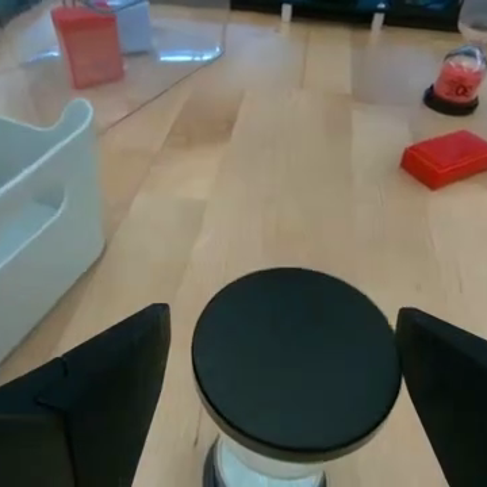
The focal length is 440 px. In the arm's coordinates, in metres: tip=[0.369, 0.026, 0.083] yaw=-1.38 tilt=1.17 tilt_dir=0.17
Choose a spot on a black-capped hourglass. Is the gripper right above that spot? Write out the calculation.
Black-capped hourglass: at (294, 359)
Going straight down, the gripper lands at: (281, 324)
Error right in the picture ≈ 0.000 m
Error up in the picture ≈ -0.014 m
Picture right, in the arm's axes = (cos(yaw), sin(yaw)) = (cos(-1.38), sin(-1.38)) = (0.190, -0.982)
Picture up, in the arm's axes = (-sin(yaw), cos(yaw)) = (0.982, 0.190)
Move = error right × picture right + error up × picture up = 0.000 × (0.190, -0.982) + (-0.014) × (0.982, 0.190) = (-0.014, -0.003) m
Goal = tip + move = (0.369, 0.026) + (-0.014, -0.003) = (0.355, 0.023) m
Distance to move = √((-0.014)² + (-0.003)²) = 0.014 m
Lined up (within 0.02 m)? 0.014 < 0.02, so yes
